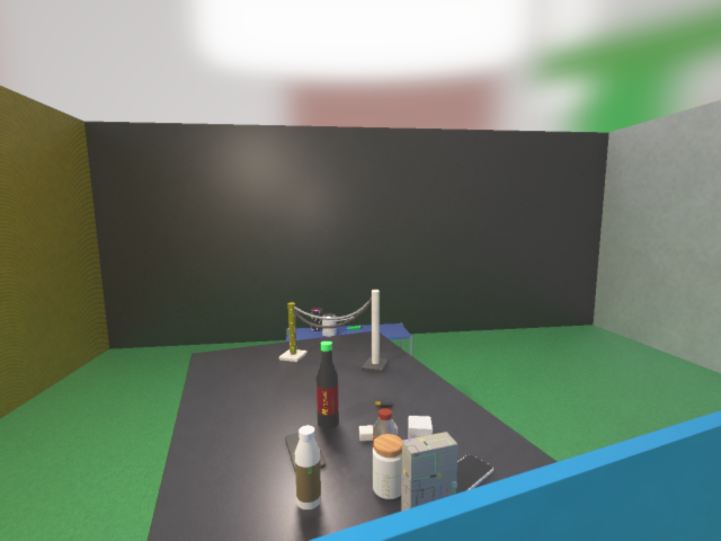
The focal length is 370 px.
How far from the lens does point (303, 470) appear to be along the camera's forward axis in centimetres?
70.4

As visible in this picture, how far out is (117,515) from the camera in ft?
5.997

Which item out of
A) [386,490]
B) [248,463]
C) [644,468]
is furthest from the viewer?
[248,463]

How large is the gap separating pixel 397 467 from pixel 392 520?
46.7 centimetres

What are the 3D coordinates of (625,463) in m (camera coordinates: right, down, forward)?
(0.273, 0.199, 0.376)

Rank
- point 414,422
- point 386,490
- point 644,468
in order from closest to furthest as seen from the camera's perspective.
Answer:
1. point 644,468
2. point 386,490
3. point 414,422

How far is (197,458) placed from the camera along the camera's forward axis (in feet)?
2.865

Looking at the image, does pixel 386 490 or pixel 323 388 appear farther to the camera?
pixel 323 388

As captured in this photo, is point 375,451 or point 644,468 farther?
point 375,451

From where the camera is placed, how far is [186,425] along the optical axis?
101.3cm

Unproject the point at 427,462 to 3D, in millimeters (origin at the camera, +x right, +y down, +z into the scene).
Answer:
(115, 329, 626)

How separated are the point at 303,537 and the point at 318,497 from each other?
0.077 m

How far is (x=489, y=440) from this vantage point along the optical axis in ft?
3.061

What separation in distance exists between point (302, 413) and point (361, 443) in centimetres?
22.7

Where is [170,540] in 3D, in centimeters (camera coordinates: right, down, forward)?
(-33.7, 48.0, 65.0)

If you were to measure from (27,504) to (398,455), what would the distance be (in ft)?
7.613

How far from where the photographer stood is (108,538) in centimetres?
169.9

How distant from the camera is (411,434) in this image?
2.936ft

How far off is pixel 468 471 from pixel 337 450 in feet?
1.011

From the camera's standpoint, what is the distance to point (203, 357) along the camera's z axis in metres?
1.508

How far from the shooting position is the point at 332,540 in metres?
0.282

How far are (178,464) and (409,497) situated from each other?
556 mm
